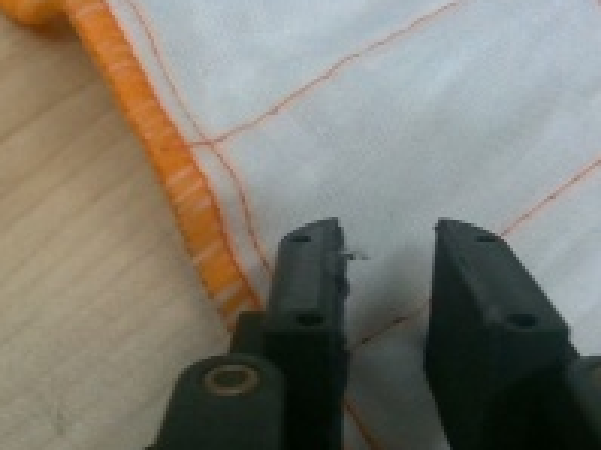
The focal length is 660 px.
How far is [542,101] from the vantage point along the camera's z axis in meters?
0.12

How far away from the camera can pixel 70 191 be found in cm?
12.8

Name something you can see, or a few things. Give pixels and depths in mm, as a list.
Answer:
- orange hem (185, 179): 106 mm
- cloth (530, 89): 116 mm

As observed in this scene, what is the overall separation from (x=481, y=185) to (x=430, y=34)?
0.04 meters

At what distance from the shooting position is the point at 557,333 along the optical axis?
2.70 inches

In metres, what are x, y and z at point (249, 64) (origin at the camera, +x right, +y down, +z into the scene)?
(-0.009, -0.029, 0.123)

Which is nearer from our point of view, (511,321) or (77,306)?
(511,321)

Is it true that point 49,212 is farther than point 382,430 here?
Yes

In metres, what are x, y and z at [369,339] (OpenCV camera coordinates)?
(0.010, 0.017, 0.097)

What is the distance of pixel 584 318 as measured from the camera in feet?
0.31

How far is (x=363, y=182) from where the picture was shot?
108 millimetres

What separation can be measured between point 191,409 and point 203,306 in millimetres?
45

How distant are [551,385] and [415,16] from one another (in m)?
0.08

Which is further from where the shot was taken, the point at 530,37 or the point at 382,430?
the point at 530,37

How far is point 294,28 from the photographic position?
12.9 centimetres

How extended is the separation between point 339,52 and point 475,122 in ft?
0.10

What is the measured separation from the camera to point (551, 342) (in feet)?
0.23

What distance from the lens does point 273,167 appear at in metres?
0.11
